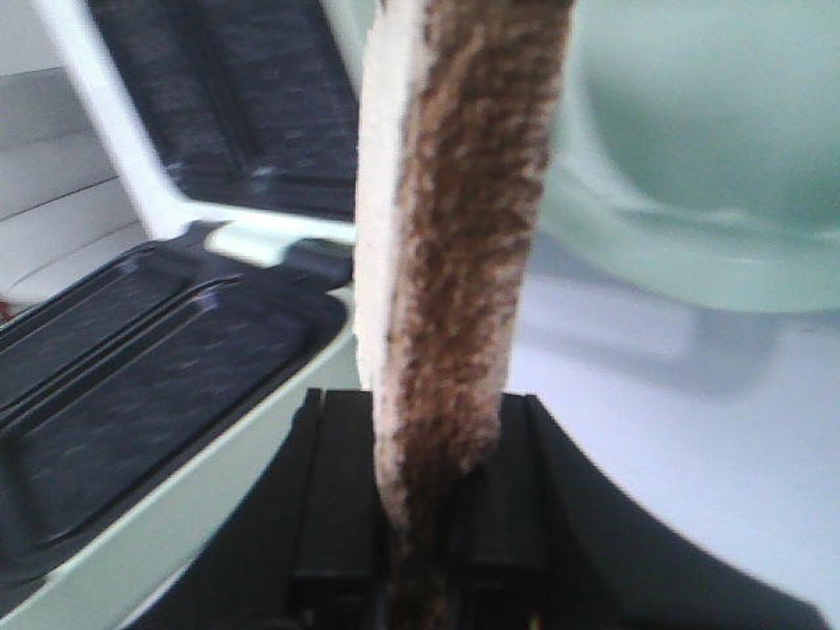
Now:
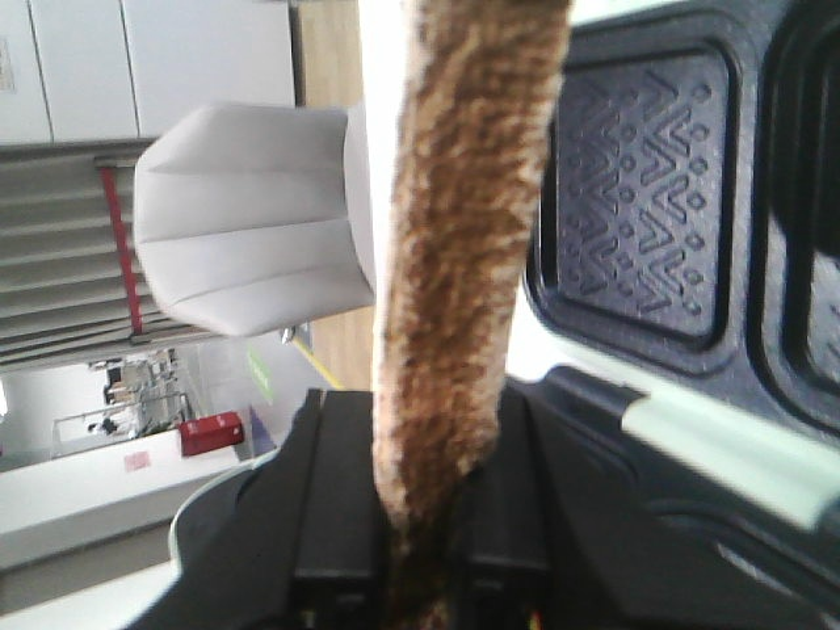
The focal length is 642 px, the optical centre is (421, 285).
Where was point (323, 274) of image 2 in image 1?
hidden
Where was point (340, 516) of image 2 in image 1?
on the gripper
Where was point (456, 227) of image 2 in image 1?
moved
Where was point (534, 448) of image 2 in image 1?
on the gripper
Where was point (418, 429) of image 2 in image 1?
moved
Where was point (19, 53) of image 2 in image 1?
out of view
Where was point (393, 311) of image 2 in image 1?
moved
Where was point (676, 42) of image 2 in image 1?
out of view
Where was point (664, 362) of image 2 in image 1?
[219, 194]
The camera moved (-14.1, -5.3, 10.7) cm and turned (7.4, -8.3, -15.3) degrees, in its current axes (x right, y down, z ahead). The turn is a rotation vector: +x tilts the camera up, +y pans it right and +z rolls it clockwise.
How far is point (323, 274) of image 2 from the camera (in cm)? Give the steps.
In image 1: hidden, so can't triangulate
Depth ~ 145.0 cm
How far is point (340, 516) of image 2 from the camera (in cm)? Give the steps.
In image 1: it moves with the camera, so can't triangulate
Depth ~ 8.1 cm
